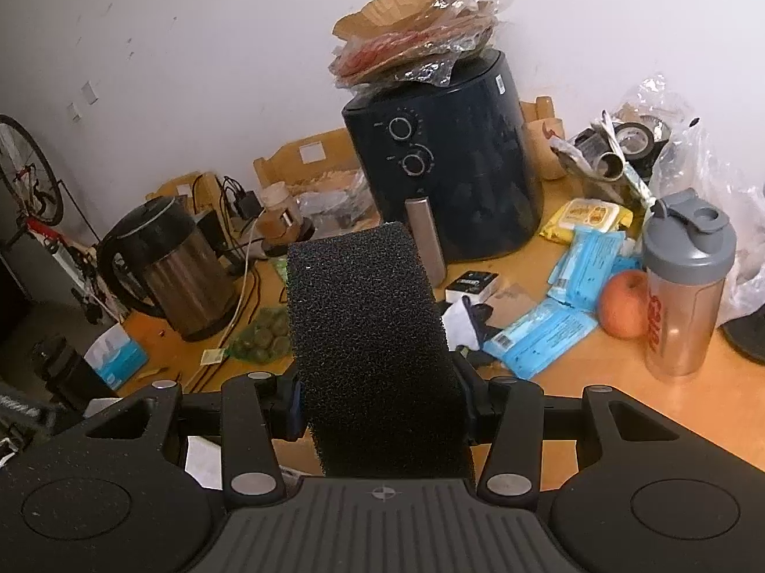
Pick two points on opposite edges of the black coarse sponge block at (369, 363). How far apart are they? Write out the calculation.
Physical size: about 4.1 cm
Opposite edges: (301, 378), (447, 347)
Apparent size = sqrt((447 - 301)^2 + (378 - 347)^2) = 149 px
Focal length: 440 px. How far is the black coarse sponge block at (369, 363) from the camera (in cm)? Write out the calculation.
Depth = focal length * physical size / apparent size = 440 * 4.1 / 149 = 12.1 cm
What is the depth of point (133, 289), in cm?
72.7
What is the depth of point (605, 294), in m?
0.435
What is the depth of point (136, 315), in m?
0.941
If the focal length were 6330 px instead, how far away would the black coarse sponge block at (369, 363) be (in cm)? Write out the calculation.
Depth = focal length * physical size / apparent size = 6330 * 4.1 / 149 = 174.2 cm
